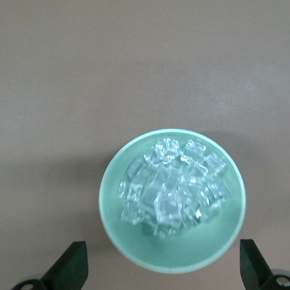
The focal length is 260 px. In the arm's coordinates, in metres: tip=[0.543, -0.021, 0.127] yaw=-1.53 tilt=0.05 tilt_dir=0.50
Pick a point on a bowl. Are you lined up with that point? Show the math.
Bowl: at (166, 254)
Where the gripper would land: (171, 202)
Gap right in the image ≈ -0.006 m
Gap up in the image ≈ -0.051 m
Image right, in the arm's axes = (cos(yaw), sin(yaw)) = (cos(-1.53), sin(-1.53)) = (0.041, -0.999)
Image up, in the arm's axes = (-sin(yaw), cos(yaw)) = (0.999, 0.041)
Move = gap right * image right + gap up * image up = -0.006 * (0.041, -0.999) + (-0.051) * (0.999, 0.041) = (-0.051, 0.004) m
Goal = tip + move = (0.543, -0.021) + (-0.051, 0.004) = (0.492, -0.017) m
Distance to move = sqrt((-0.051)^2 + 0.004^2) = 0.051 m
Lined up (within 0.02 m)? 0.051 >= 0.02, so no
